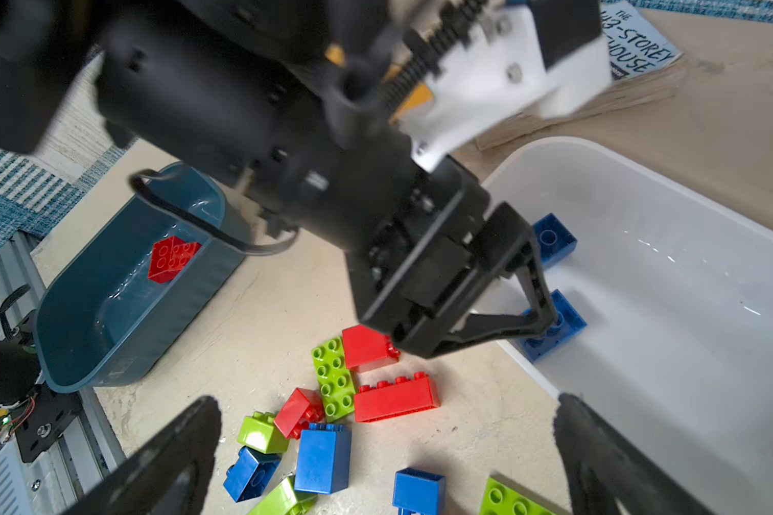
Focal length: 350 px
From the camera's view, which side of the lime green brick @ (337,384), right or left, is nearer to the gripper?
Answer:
Right
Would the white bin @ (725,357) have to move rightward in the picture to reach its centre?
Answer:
No
